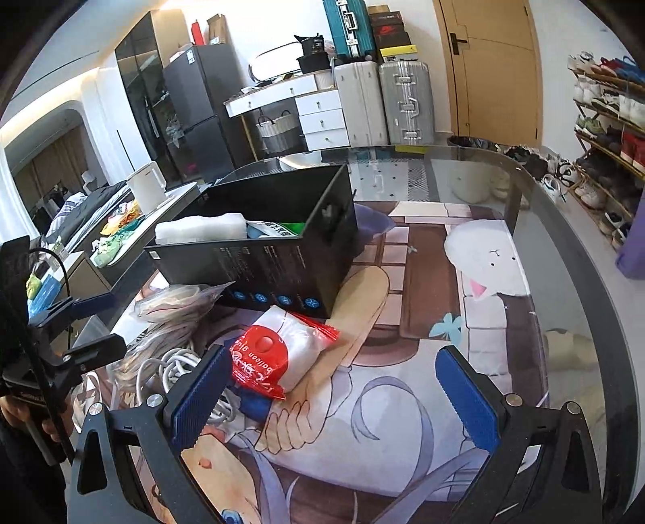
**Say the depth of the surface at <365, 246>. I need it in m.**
0.237 m.

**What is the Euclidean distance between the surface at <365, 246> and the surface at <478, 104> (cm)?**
It's about 228.9 cm.

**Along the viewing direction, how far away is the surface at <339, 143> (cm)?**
Close to 172.9 cm.

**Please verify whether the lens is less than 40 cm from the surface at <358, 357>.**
Yes

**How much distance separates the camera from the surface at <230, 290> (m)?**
Roughly 0.191 m from the viewpoint.

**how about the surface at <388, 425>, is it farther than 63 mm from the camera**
Yes

